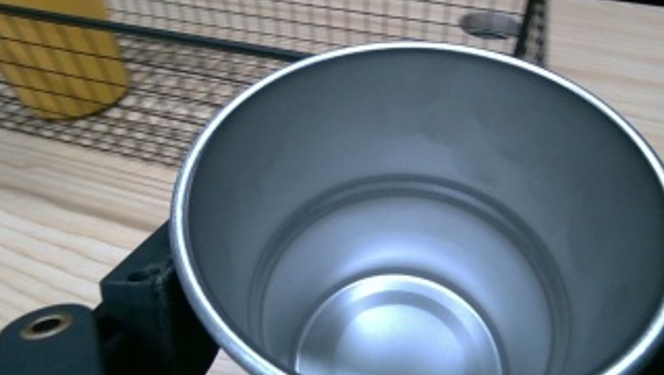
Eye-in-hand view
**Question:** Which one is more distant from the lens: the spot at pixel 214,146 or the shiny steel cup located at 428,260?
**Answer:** The shiny steel cup located at 428,260.

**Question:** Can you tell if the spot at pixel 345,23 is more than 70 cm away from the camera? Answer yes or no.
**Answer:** No.

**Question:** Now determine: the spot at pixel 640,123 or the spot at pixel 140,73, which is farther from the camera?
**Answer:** The spot at pixel 140,73.

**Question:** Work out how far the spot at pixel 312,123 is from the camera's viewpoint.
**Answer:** 9 cm.

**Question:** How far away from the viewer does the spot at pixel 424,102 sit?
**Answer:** 9 cm.

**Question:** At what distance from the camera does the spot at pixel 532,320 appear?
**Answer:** 9 cm.

